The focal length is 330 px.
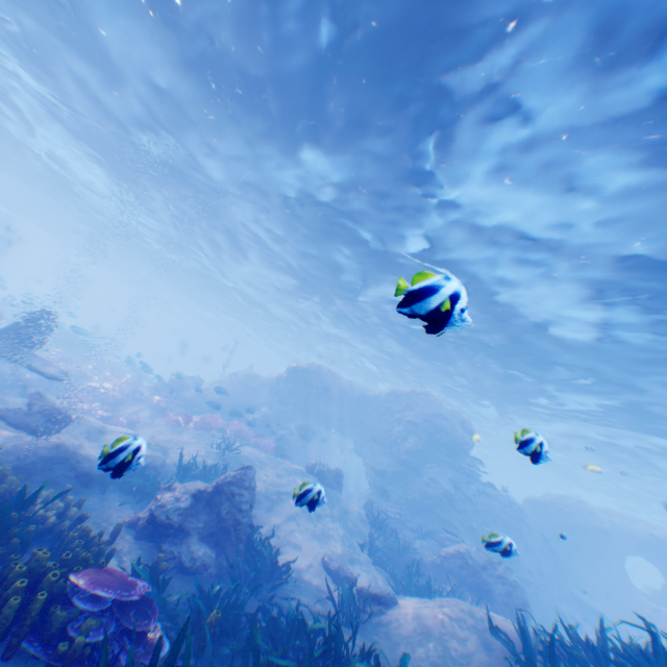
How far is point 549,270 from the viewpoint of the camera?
1241cm

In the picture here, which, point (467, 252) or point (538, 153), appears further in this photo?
point (467, 252)

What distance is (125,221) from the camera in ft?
91.4

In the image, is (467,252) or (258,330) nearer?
(467,252)

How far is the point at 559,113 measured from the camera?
7.96 m

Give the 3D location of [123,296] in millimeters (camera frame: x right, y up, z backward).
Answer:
(-42819, 7544, -68000)

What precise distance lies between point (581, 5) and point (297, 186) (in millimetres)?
10230

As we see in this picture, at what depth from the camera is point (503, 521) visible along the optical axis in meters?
19.7

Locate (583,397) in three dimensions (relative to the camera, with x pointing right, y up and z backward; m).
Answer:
(15.05, -3.86, -20.11)

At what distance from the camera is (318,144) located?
1192 cm

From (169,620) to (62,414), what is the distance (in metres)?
6.90

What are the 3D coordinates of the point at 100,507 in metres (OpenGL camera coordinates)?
(-5.72, -4.26, -8.20)

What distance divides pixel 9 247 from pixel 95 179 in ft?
269

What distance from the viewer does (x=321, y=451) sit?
27531 mm

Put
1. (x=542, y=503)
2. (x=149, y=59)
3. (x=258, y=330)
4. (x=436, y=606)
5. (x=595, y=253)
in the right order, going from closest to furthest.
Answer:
(x=436, y=606)
(x=595, y=253)
(x=149, y=59)
(x=542, y=503)
(x=258, y=330)

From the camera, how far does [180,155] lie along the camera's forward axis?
53.1ft

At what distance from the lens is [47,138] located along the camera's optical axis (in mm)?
20672

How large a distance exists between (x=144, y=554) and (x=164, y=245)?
89.6ft

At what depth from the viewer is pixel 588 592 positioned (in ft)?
67.2

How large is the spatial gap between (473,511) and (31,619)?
20367 millimetres

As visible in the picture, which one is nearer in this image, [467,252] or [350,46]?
[350,46]

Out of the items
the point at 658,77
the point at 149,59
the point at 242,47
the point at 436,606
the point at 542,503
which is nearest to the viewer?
the point at 658,77

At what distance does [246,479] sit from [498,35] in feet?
39.6
